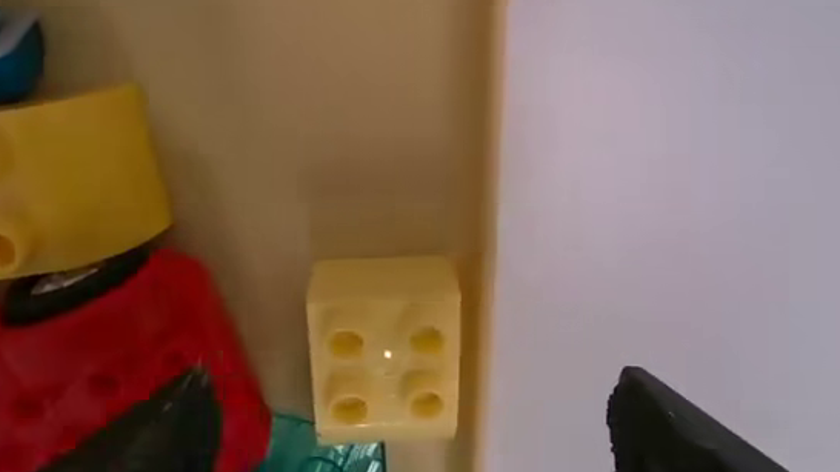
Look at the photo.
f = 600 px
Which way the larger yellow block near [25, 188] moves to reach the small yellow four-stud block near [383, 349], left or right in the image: right.
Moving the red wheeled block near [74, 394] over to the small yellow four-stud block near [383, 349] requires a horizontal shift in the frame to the right.
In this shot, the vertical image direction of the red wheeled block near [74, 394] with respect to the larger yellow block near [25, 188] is down.
